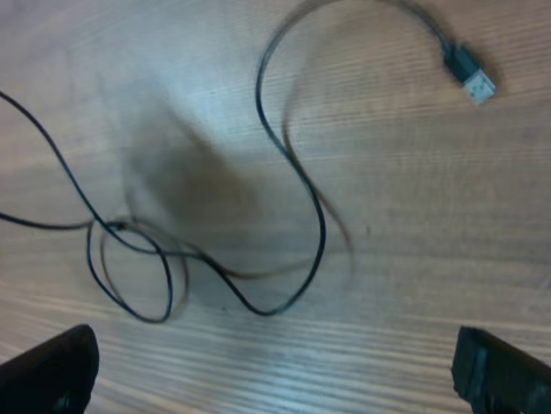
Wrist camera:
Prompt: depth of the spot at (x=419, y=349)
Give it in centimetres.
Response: Maybe 23.0 centimetres.

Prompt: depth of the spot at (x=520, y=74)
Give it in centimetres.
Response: Maybe 18.8 centimetres.

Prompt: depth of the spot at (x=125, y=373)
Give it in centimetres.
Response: Maybe 36.1 centimetres.

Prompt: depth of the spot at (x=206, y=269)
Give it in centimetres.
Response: Maybe 29.8 centimetres.

